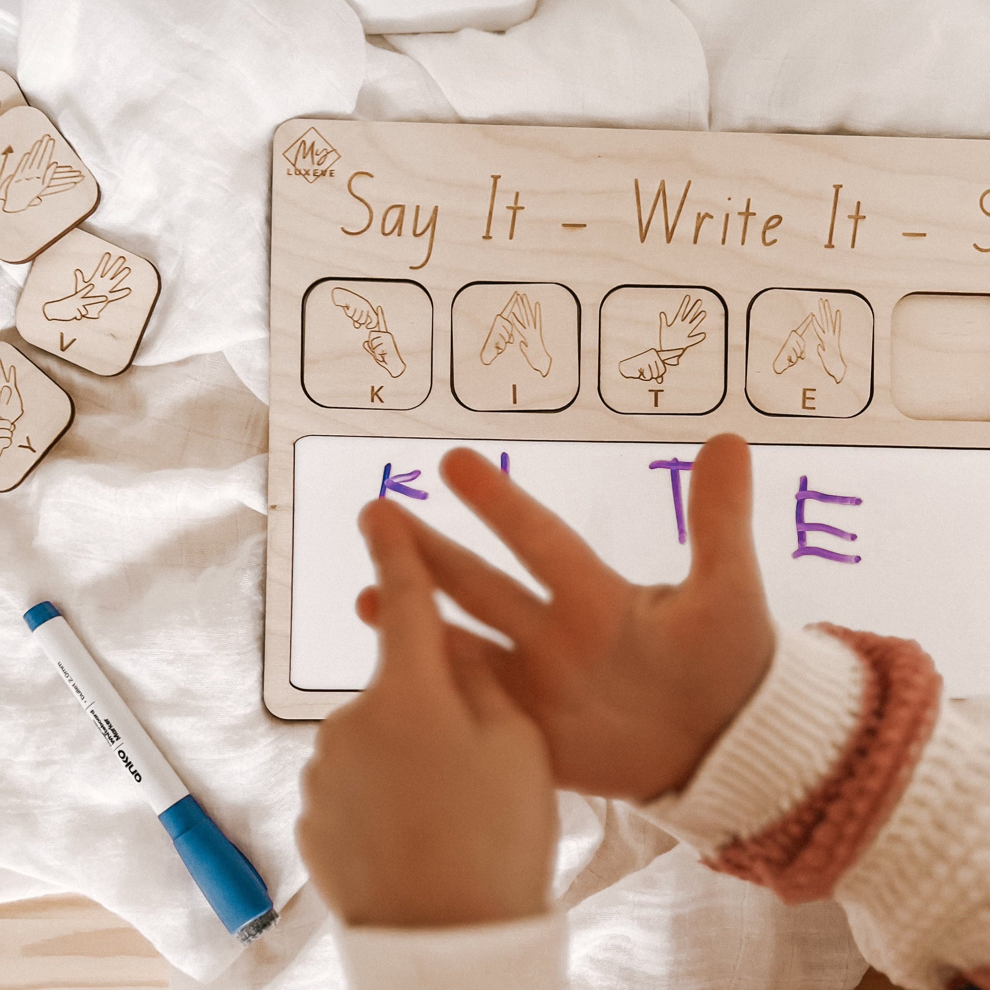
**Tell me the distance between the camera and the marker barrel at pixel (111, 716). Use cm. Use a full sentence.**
Judging by eye, the marker barrel at pixel (111, 716) is 38.0 cm from the camera.

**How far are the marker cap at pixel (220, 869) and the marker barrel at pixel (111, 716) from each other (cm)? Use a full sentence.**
The estimated distance from the marker barrel at pixel (111, 716) to the marker cap at pixel (220, 869) is 5.9 cm.

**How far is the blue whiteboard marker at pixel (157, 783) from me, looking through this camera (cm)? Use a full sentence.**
The blue whiteboard marker at pixel (157, 783) lies at roughly 37.7 cm from the camera.

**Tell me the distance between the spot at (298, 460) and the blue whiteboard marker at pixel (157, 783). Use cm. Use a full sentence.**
distance from the spot at (298, 460) to the blue whiteboard marker at pixel (157, 783) is roughly 10.9 cm

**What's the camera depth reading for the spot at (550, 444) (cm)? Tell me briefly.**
The depth of the spot at (550, 444) is 38.4 cm.

